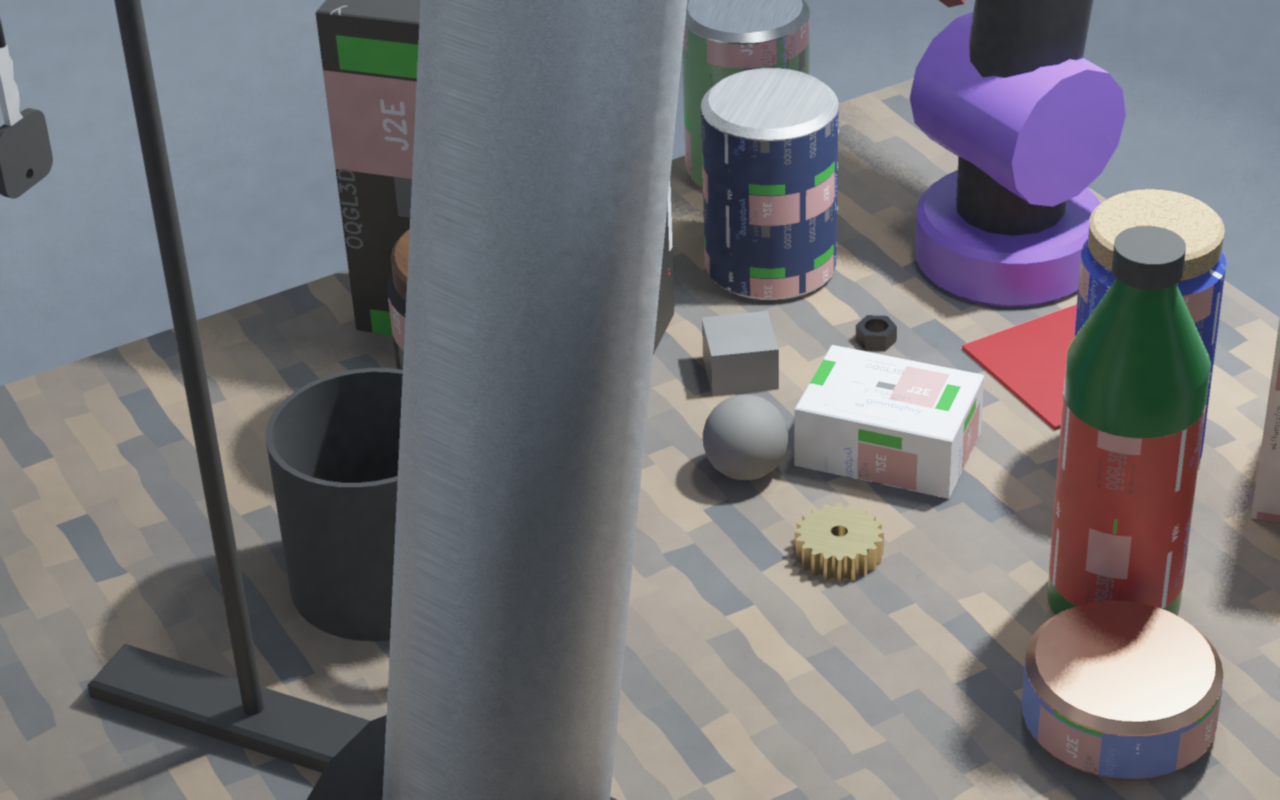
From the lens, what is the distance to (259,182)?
3.26 m

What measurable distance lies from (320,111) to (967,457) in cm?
229.4

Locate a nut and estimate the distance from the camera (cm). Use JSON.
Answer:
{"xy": [876, 333], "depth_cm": 131.2}

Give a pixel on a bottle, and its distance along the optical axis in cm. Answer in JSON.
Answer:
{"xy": [1130, 435], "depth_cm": 105.5}

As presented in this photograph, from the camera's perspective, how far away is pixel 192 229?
10.397 ft

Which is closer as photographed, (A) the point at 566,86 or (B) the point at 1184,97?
(A) the point at 566,86

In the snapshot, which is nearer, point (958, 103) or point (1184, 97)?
point (958, 103)

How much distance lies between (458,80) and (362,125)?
589mm

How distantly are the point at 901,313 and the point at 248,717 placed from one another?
449 millimetres

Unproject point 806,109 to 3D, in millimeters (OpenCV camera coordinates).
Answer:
(89, -155, 1308)

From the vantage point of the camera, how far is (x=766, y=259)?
4.388ft

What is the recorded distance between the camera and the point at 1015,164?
4.207 feet

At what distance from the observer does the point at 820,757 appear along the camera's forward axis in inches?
42.22

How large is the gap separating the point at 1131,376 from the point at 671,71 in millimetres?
405

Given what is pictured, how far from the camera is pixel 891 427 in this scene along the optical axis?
1201mm

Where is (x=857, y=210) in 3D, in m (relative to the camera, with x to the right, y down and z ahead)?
(0.127, -0.111, 1.431)

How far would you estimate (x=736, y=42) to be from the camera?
1380 mm

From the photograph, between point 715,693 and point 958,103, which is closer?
point 715,693

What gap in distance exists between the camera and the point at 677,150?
3.28m
